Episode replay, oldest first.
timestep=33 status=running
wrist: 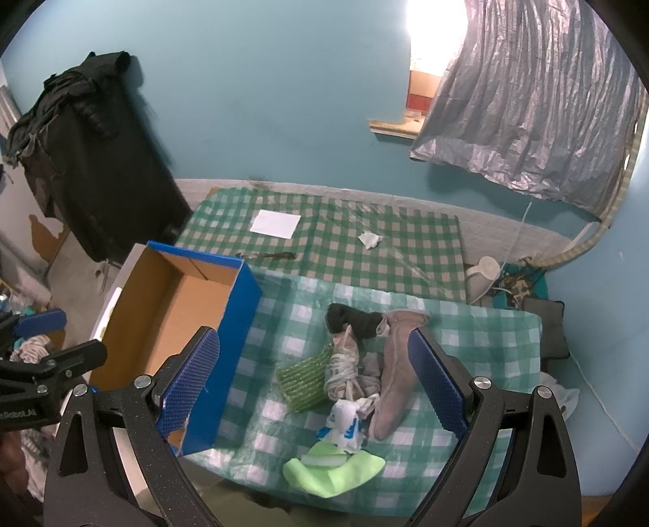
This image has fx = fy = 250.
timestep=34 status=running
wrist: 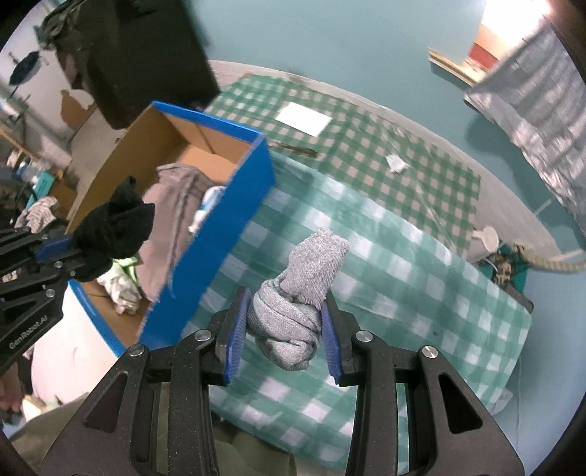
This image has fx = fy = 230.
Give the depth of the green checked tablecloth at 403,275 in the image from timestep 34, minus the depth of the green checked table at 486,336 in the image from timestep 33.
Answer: -8.4cm
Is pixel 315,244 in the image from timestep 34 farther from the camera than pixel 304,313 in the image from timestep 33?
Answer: no
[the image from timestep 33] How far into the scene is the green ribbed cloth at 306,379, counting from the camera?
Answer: approximately 35.5cm
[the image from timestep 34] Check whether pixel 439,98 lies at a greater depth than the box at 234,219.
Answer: yes
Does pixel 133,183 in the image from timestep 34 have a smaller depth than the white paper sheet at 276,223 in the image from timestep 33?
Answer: yes
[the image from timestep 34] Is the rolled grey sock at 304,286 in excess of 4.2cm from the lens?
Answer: yes
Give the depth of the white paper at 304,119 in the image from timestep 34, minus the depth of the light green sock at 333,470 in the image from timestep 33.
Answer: 50.7cm
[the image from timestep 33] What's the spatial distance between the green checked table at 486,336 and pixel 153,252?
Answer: approximately 65.6cm
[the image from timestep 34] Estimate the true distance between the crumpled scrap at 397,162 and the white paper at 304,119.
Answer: approximately 37.7cm
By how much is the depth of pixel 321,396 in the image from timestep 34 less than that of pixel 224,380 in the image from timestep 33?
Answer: 9.1cm
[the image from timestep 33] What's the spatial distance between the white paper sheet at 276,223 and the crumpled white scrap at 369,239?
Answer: approximately 37.3cm
